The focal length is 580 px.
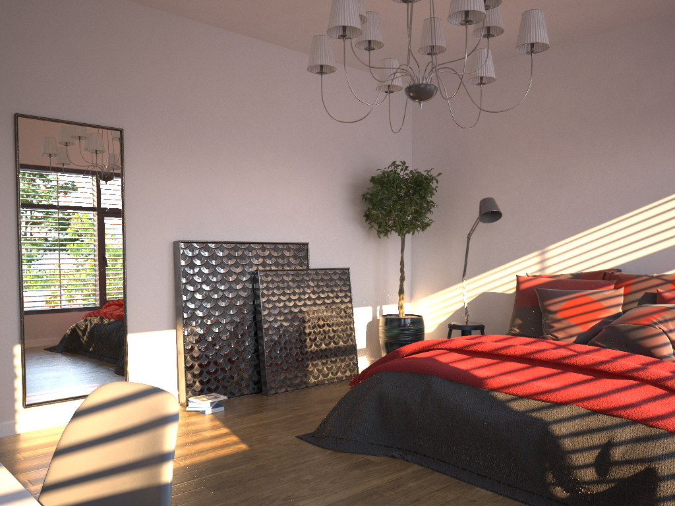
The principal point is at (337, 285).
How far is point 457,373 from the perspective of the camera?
3147 millimetres

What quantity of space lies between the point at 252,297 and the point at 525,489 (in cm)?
271

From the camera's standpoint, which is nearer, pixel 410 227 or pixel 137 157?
pixel 137 157

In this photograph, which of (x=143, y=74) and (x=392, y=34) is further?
(x=392, y=34)

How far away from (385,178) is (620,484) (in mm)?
3412

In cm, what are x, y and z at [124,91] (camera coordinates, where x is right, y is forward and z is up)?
(-149, 409, 135)

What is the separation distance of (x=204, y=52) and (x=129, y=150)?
1022mm

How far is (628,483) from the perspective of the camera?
7.75ft

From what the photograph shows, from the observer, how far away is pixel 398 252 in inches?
240

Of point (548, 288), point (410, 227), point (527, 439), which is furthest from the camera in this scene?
point (410, 227)

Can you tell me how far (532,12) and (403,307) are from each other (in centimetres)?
322

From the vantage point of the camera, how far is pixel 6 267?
3.64 meters

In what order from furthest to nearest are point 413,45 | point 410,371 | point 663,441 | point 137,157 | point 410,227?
point 410,227, point 413,45, point 137,157, point 410,371, point 663,441

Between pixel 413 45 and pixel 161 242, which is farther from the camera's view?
pixel 413 45

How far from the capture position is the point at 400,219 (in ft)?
17.3

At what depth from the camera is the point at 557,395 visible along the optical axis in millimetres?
2721

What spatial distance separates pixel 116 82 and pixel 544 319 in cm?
346

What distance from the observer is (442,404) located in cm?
307

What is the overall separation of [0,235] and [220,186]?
1.62 meters

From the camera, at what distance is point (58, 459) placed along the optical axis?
4.05 ft

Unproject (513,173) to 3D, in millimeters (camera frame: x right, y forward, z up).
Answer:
(1604, 5308, 1014)

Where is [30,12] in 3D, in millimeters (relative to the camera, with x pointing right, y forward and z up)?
(-1931, 3674, 1719)

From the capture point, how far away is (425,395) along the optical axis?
3.18m
